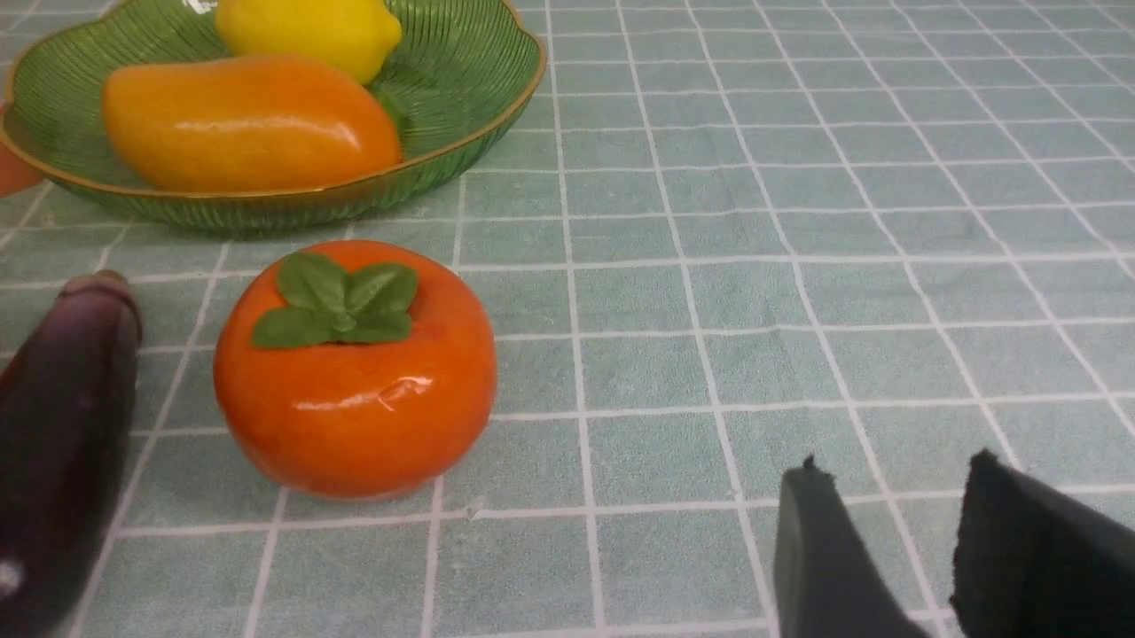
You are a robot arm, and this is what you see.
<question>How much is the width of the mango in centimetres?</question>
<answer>5.8 centimetres</answer>
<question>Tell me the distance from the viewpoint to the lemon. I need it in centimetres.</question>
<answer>40.8 centimetres</answer>
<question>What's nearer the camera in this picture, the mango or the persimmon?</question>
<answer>The persimmon</answer>
